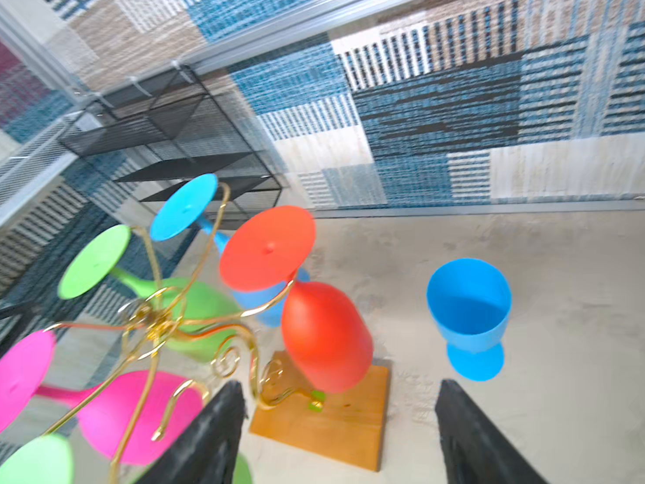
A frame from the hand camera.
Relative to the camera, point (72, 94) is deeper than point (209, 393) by 33 cm.
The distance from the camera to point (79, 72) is 67 cm.
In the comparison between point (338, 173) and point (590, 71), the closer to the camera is point (590, 71).
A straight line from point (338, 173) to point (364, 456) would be 48 cm long.
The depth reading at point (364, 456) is 40 cm.
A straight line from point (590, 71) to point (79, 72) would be 94 cm long.
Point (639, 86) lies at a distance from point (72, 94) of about 105 cm.
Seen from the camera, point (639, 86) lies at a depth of 34 cm.
